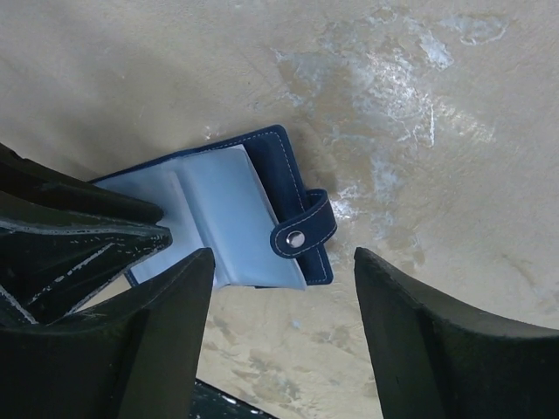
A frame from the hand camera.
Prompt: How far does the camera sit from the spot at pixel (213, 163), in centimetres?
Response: 19.3 centimetres, roughly.

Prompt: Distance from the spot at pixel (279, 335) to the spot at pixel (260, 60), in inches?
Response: They're about 7.8 inches apart.

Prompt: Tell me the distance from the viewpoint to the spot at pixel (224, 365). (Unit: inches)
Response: 11.6 inches.

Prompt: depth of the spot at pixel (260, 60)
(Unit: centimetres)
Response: 18.9 centimetres or so.

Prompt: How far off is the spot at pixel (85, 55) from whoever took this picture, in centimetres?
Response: Approximately 20.0 centimetres.

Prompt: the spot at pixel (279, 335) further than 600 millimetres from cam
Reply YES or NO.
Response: NO

